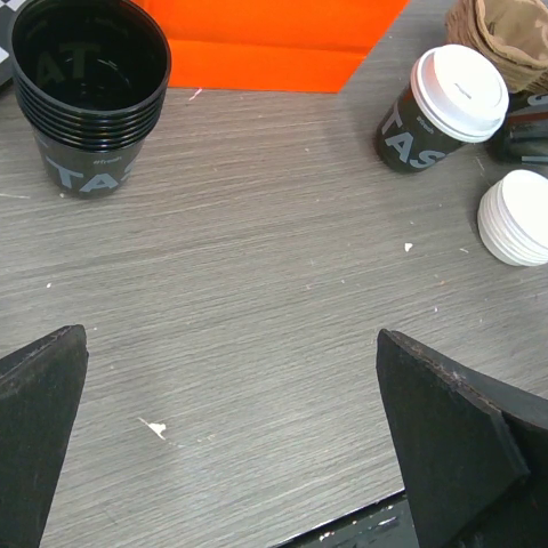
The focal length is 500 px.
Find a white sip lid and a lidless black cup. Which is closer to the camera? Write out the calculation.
White sip lid: pixel (458, 86), depth ≈ 40.4 cm
Lidless black cup: pixel (88, 45), depth ≈ 32.0 cm
Compare the depths: 32.0 < 40.4
Closer: lidless black cup
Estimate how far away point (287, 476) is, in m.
0.362
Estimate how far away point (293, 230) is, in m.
0.432
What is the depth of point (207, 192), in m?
0.418
